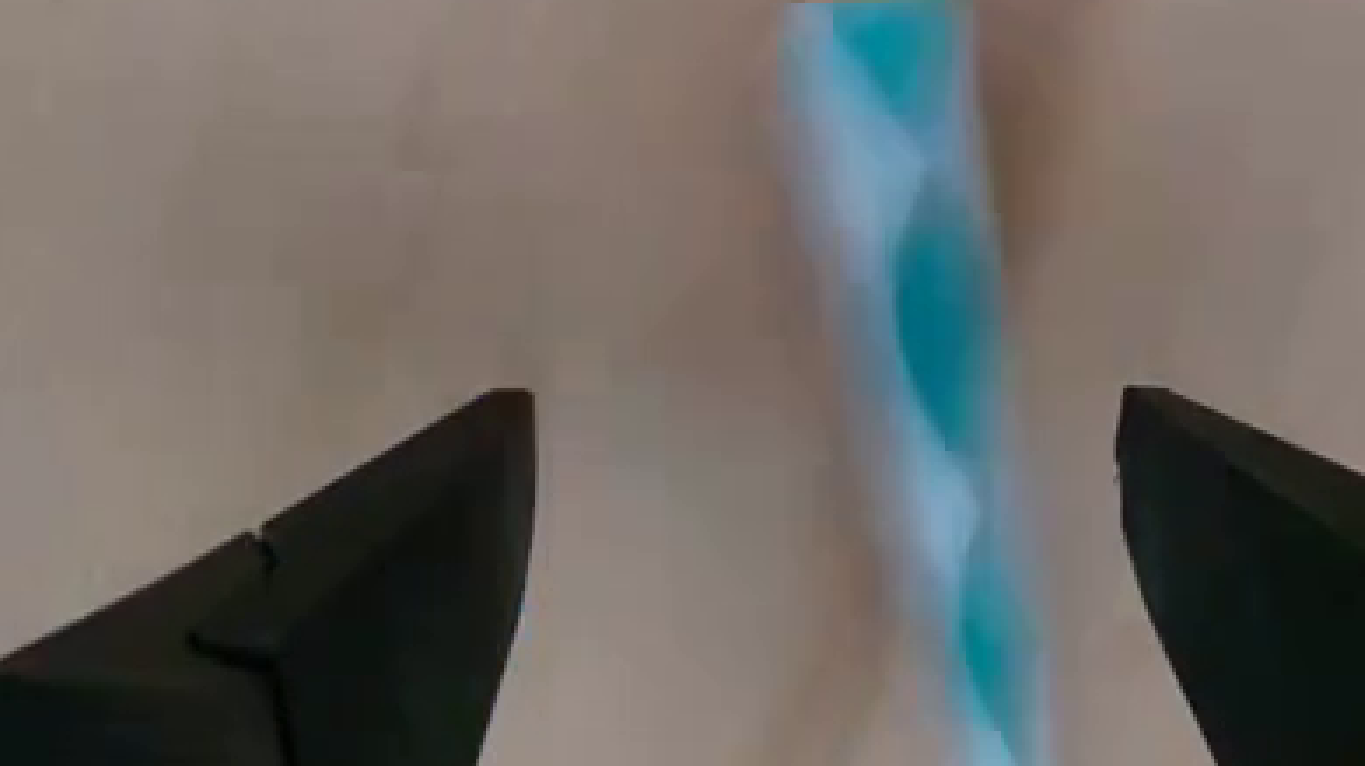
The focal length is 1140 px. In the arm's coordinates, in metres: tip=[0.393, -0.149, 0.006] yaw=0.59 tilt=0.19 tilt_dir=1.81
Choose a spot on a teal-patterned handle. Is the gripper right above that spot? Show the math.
Teal-patterned handle: pixel (880, 85)
Going straight down, the gripper lands at: (818, 411)
Error right in the image ≈ 0.005 m
Error up in the image ≈ 0.035 m
Image right, in the arm's axes = (cos(yaw), sin(yaw)) = (cos(0.59), sin(0.59)) = (0.831, 0.556)
Image up, in the arm's axes = (-sin(yaw), cos(yaw)) = (-0.556, 0.831)
Move = error right × image right + error up × image up = 0.005 × (0.831, 0.556) + 0.035 × (-0.556, 0.831) = (-0.015, 0.032) m
New position = tip + move = (0.393, -0.149) + (-0.015, 0.032) = (0.378, -0.117) m
Length of the move = √((-0.015)² + 0.032²) = 0.035 m
Lined up (within 0.02 m)? 0.035 ≥ 0.02, so no
